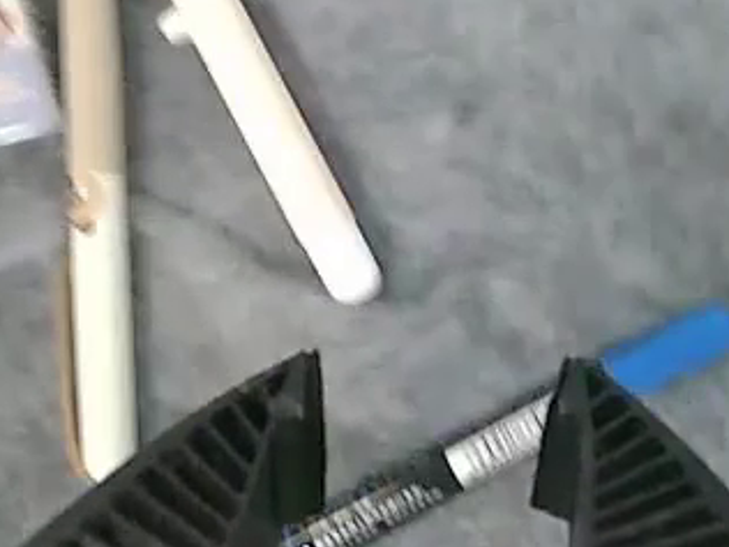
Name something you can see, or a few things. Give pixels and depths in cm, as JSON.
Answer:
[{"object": "white-and-blue pen", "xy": [199, 12], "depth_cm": 20.8}, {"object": "marker", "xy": [485, 439], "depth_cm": 21.0}]

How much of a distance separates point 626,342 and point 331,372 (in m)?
0.060

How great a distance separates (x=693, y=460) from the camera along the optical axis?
0.109m

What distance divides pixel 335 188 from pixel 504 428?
5.9cm

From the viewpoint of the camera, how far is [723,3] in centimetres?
19.7

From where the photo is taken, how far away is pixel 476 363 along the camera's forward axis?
210 mm

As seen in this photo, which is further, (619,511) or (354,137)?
(354,137)

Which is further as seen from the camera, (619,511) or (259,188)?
(259,188)

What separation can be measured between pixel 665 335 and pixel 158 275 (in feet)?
0.342

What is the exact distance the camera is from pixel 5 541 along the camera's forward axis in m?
0.232

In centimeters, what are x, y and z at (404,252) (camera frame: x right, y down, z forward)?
(0.8, -0.4, 21.1)

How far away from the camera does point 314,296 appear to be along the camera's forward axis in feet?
0.706

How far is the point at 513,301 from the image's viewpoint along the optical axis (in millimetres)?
208

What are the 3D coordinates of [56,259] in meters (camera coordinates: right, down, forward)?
(-0.065, -0.003, 0.224)

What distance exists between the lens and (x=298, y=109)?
0.213 m

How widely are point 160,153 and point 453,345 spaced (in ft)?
0.239

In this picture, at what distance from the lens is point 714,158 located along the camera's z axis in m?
0.199
